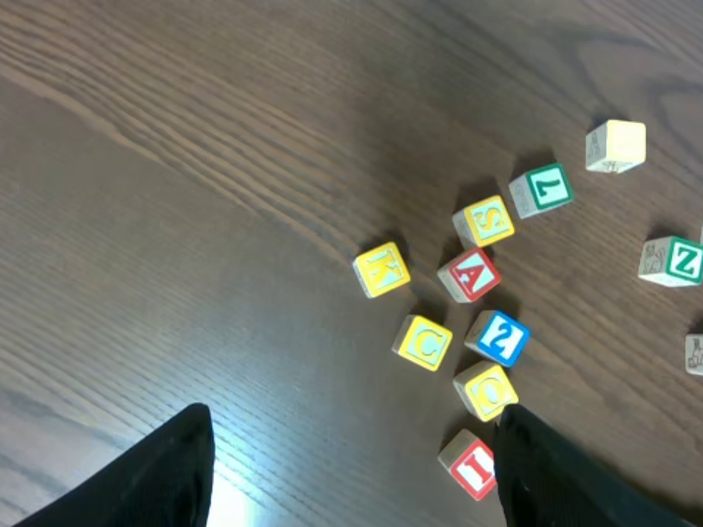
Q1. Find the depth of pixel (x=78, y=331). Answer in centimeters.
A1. 33.8 centimeters.

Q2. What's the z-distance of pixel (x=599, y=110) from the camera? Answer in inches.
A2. 15.2 inches.

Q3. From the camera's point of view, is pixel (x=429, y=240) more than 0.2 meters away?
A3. Yep.

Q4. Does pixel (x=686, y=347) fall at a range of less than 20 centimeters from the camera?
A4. Nope.

